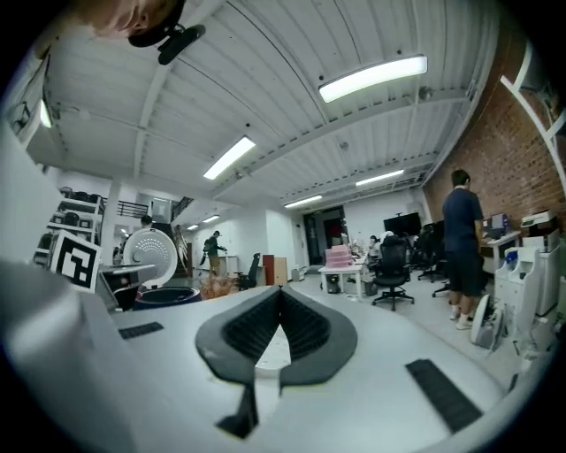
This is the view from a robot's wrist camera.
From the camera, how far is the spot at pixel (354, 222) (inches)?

It's roughly 169.2 in from the lens.

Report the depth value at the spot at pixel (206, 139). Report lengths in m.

It's 1.765 m away.

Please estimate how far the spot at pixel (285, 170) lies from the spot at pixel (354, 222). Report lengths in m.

3.036 m or so.

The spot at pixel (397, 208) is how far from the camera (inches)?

Around 138.9 in.

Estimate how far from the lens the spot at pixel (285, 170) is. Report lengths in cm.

Approximately 294.8 cm.

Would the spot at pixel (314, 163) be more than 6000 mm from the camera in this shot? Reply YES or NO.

NO.

